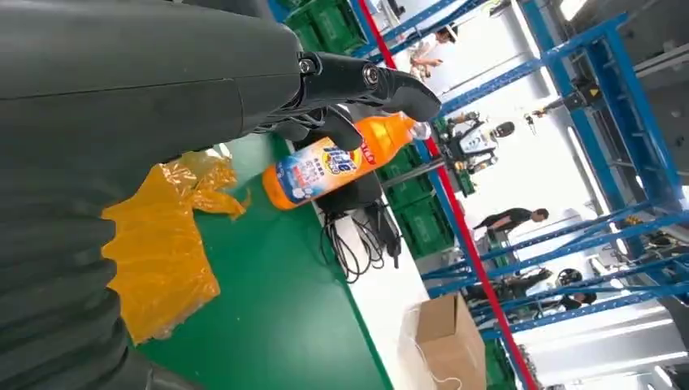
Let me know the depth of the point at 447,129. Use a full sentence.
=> The estimated depth of the point at 447,129 from the camera is 3.92 m.
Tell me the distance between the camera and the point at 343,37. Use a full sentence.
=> Measured from the camera, the point at 343,37 is 2.38 m away.
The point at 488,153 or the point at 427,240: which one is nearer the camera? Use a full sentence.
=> Of the point at 488,153 and the point at 427,240, the camera is closer to the point at 427,240.
